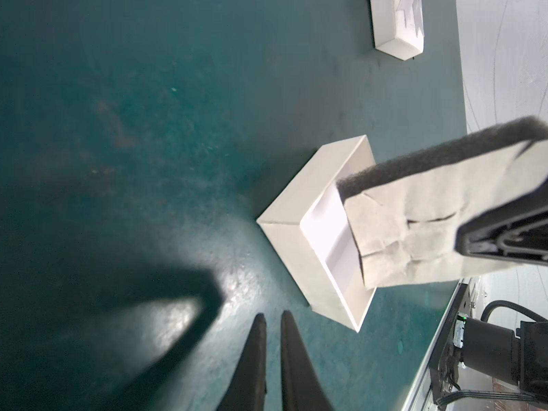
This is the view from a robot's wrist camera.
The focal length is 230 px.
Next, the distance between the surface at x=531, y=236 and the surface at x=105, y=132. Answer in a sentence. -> The real-world distance between the surface at x=531, y=236 and the surface at x=105, y=132 is approximately 6.3 inches.
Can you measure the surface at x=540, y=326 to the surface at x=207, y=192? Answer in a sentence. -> The surface at x=207, y=192 lies at a distance from the surface at x=540, y=326 of about 17.4 inches.
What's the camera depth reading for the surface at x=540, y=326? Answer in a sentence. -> The image puts the surface at x=540, y=326 at a depth of 11.7 inches.
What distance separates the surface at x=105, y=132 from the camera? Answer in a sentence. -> The camera is separated from the surface at x=105, y=132 by 3.0 inches.
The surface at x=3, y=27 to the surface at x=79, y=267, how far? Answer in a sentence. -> The distance of the surface at x=3, y=27 from the surface at x=79, y=267 is about 2.6 inches.
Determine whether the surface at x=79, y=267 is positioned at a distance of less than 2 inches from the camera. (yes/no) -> no
